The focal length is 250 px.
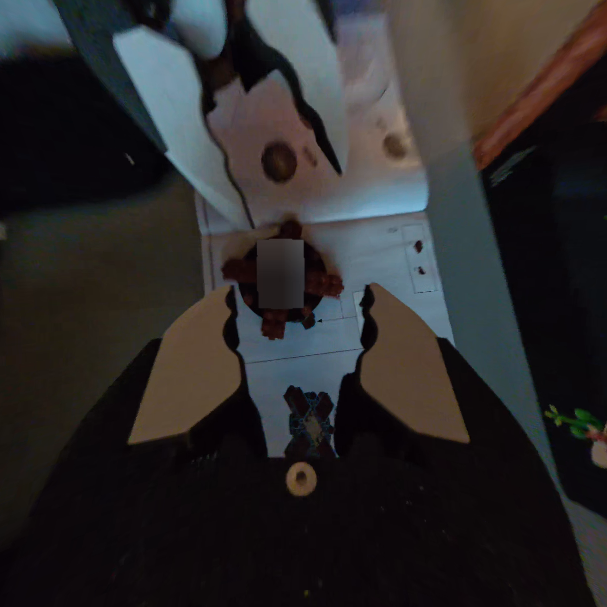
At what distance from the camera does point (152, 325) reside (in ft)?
0.61

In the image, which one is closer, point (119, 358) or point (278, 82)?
point (119, 358)

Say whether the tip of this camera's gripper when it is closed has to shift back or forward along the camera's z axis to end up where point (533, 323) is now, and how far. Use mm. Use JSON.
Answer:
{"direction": "forward", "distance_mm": 31}

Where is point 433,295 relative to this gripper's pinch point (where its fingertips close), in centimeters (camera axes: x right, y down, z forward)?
(9.9, 0.4, 4.7)

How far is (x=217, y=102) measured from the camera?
0.715 feet

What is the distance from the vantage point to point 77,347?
0.597 feet

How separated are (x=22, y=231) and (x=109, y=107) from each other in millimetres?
117

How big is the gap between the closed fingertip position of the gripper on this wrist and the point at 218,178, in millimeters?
70

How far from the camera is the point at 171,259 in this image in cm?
19.4

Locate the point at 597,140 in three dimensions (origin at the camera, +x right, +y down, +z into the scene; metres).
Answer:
(0.148, -0.082, 0.128)

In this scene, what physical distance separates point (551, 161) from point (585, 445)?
0.17 meters

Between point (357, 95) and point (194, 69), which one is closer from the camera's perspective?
point (194, 69)

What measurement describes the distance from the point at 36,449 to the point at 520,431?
26.3 cm

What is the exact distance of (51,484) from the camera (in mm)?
52

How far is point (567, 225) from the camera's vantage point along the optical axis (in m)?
0.14

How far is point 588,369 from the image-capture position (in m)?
0.14

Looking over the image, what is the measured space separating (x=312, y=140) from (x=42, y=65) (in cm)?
21.7

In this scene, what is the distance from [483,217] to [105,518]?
0.26 m

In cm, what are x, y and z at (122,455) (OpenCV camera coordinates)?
(-4.0, 3.4, 5.6)

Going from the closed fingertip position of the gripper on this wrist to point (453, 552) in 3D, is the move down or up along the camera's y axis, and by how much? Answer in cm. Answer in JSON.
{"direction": "down", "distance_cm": 5.0}

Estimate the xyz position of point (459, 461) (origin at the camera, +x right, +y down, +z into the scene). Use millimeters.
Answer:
(34, 35, 56)

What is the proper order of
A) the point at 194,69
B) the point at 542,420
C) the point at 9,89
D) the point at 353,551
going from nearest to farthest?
1. the point at 353,551
2. the point at 194,69
3. the point at 542,420
4. the point at 9,89

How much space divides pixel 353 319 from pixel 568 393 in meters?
0.14

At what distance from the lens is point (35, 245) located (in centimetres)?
19.5

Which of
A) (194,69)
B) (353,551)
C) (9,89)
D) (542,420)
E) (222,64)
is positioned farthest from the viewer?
(9,89)

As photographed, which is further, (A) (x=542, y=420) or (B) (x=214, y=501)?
(A) (x=542, y=420)

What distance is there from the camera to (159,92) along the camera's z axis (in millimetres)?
112
